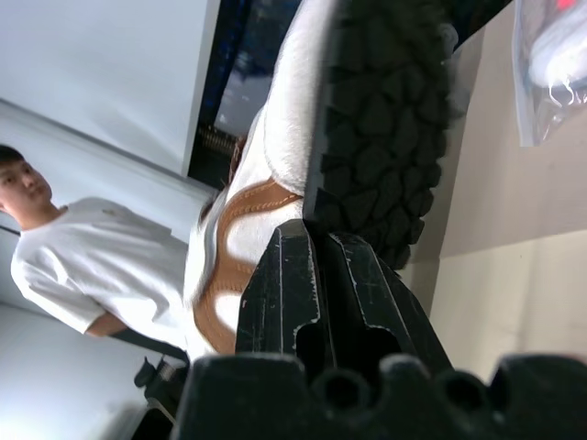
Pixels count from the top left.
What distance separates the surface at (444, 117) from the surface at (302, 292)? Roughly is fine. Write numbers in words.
Ninety-four millimetres.

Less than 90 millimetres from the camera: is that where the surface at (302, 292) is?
Yes.

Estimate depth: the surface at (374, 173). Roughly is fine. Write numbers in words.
One hundred twelve millimetres.

